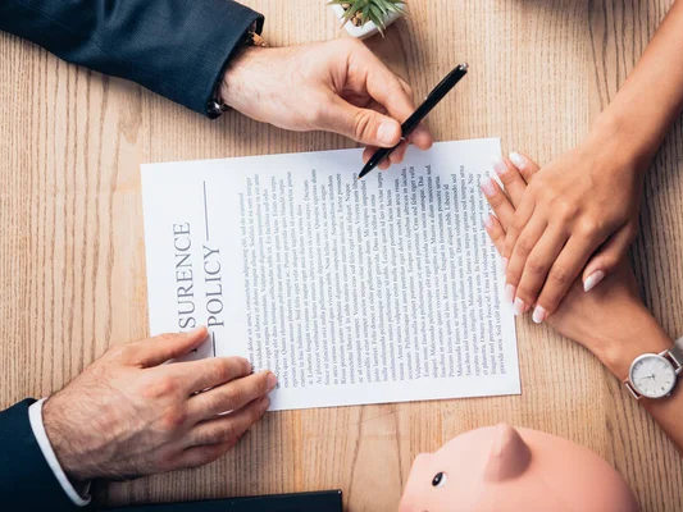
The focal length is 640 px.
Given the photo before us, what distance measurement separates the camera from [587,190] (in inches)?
27.3

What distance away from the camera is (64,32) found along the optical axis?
2.37ft

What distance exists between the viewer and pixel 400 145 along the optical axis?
0.71 m

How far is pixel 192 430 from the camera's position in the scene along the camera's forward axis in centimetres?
71

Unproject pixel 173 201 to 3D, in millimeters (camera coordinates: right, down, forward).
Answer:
(-199, -64, 758)

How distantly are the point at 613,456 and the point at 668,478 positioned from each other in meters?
0.06

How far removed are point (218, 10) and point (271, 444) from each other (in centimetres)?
49

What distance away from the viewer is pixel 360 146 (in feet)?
2.47

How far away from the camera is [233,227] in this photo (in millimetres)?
757

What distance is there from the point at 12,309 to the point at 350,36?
515 millimetres

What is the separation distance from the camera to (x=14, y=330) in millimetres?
763

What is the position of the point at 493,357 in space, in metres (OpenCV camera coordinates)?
(0.18, 0.12, 0.74)

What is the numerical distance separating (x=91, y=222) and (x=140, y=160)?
0.31 feet

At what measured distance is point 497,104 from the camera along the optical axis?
2.45 ft

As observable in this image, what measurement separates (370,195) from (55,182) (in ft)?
1.24

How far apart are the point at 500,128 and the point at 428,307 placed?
8.8 inches

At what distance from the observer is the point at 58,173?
0.76 meters

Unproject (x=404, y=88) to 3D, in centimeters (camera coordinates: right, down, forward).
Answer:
(7, -18, 70)
